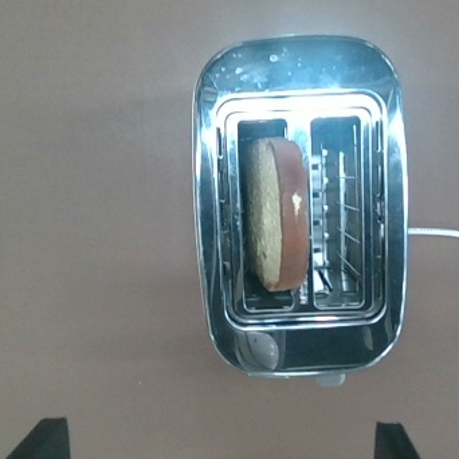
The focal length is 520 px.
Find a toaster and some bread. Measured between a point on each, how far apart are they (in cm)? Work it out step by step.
Toaster: pixel (320, 91), depth ≈ 36.4 cm
Bread: pixel (273, 165), depth ≈ 33.8 cm
Gap across the image ≈ 6.5 cm
Depth gap = 36.4 - 33.8 = 2.6 cm
Total distance = √(gap across the image² + depth gap²) = √(6.5² + 2.6²) = 7.0 cm
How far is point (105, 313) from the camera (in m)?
0.571
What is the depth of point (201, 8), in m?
0.531
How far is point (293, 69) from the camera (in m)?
0.363
